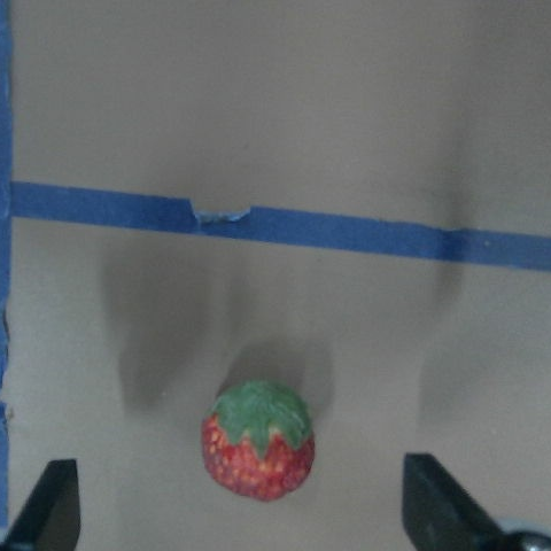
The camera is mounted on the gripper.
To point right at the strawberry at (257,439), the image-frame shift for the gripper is up.
